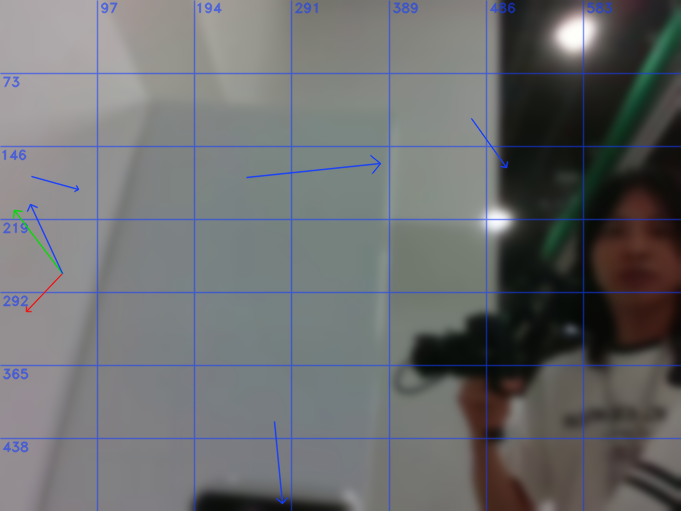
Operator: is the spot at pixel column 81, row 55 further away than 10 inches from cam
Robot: yes
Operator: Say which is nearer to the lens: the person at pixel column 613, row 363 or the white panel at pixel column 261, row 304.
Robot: the white panel
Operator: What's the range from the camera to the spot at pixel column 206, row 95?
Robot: 56.1 inches
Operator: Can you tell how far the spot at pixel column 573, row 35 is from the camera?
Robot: 128.5 inches
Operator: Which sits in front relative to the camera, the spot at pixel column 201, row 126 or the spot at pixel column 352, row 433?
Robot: the spot at pixel column 352, row 433
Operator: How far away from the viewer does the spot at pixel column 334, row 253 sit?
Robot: 37.1 inches
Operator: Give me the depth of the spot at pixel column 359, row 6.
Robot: 96.3 inches
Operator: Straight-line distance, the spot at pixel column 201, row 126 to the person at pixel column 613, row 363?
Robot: 29.5 inches
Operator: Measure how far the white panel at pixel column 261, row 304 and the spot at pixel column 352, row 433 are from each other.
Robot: 8.2 inches
